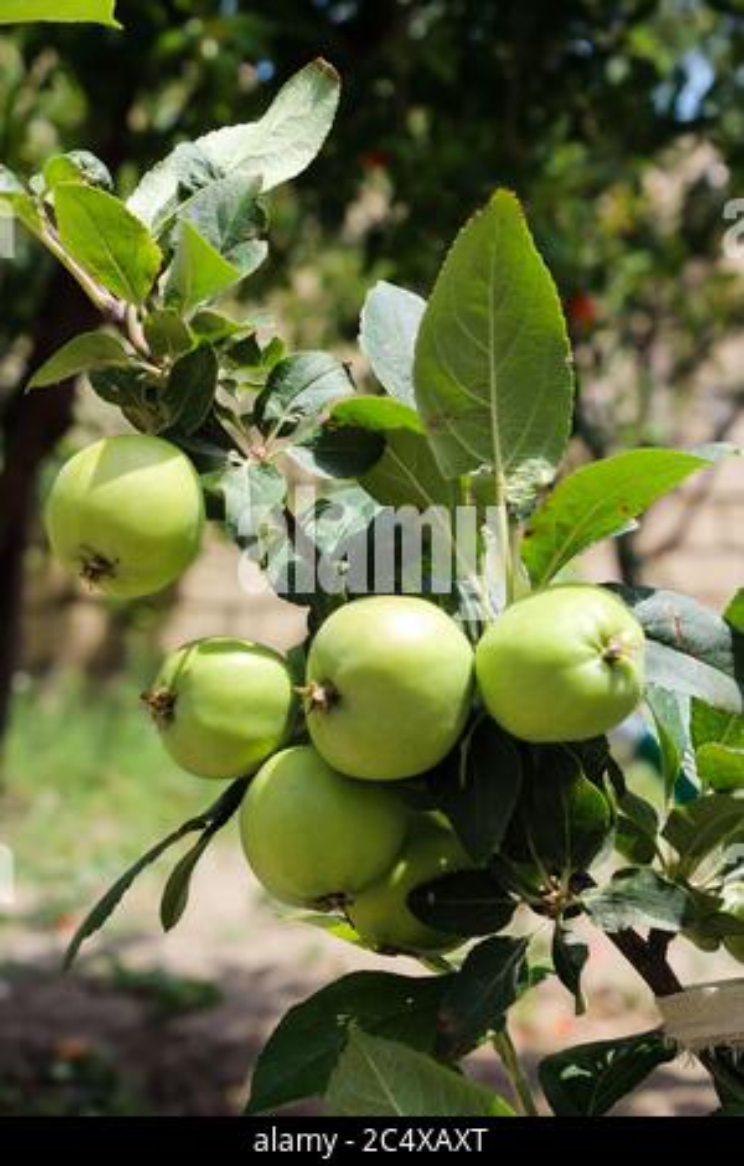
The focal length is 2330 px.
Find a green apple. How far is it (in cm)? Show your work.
Position in the image: (388, 688)
Edge pixels: (365, 777), (410, 599)
Span in pixels = √((410 - 365)² + (777 - 599)²) = 184 px
Actual span ≈ 4.9 cm
Depth = focal length · actual span / span in pixels = 2330 · 4.9 / 184 = 62.0 cm
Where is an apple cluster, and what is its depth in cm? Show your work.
Position in the image: (343, 695)
Edge pixels: (50, 537), (606, 829)
Span in pixels = √((606 - 50)² + (829 - 537)²) = 628 px
Actual span ≈ 17.2 cm
Depth = focal length · actual span / span in pixels = 2330 · 17.2 / 628 = 63.8 cm
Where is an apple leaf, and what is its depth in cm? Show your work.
Position in the image: (494, 356)
Edge pixels: (494, 194), (507, 487)
Span in pixels = √((507 - 494)² + (487 - 194)²) = 293 px
Actual span ≈ 8.2 cm
Depth = focal length · actual span / span in pixels = 2330 · 8.2 / 293 = 65.2 cm
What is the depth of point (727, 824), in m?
0.69
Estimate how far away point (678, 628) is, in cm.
66.1
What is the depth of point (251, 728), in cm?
65.3
